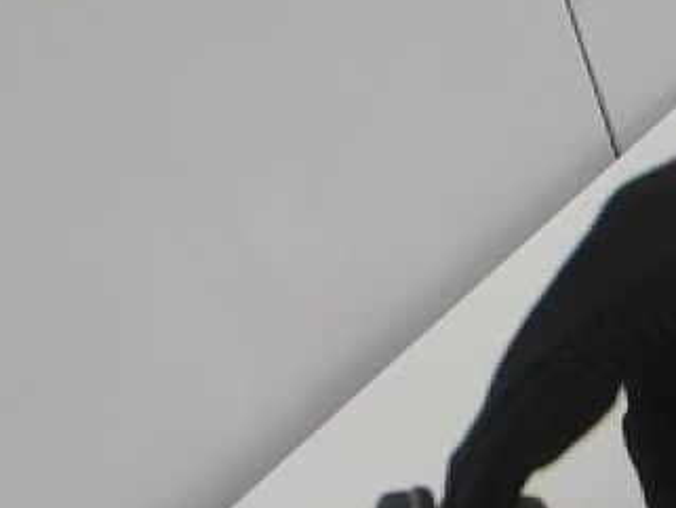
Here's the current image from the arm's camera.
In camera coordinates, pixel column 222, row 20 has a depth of 452 mm.
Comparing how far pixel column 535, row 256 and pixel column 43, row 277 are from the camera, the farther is pixel column 535, row 256.
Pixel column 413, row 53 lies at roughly 508 mm from the camera.
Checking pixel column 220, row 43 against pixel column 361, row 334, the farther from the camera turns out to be pixel column 361, row 334.
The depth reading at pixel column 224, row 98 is 458 mm.
